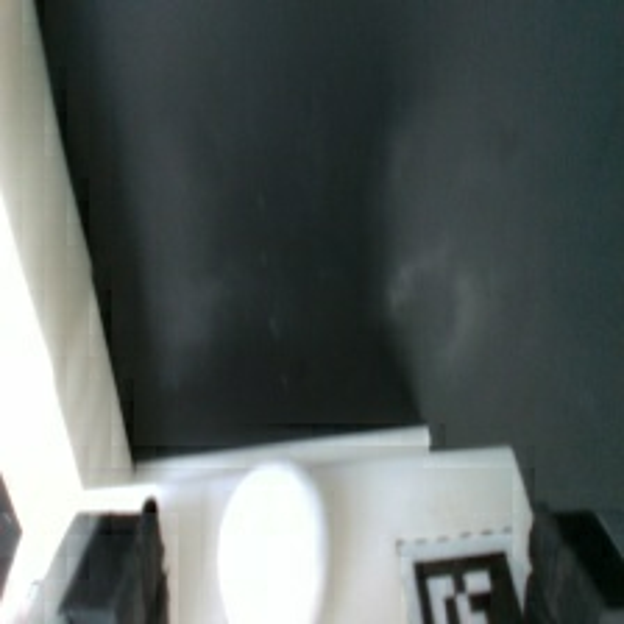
how about the point at [218, 433], is it farther than 8 cm from the camera
(A) No
(B) Yes
Answer: B
What depth would a depth sensor at the camera report for the point at [140, 466]?
(A) 16.6 cm
(B) 11.1 cm
Answer: A
What's the straight distance from the point at [154, 224] over to the point at [533, 291]?
(A) 12.7 cm
(B) 22.9 cm
Answer: A
how far away is the point at [522, 132] from the camera in this shot
(A) 7.1 cm
(B) 13.3 cm
Answer: B
Need to know if the point at [154, 224] is further from the camera than the point at [533, 291].
(A) Yes
(B) No
Answer: B
What's the distance from my viewpoint to the point at [539, 363]?
(A) 77.1 cm
(B) 35.8 cm
(C) 16.6 cm
Answer: C
Let me know the depth of the point at [160, 71].
(A) 20.6 cm
(B) 11.9 cm
Answer: B
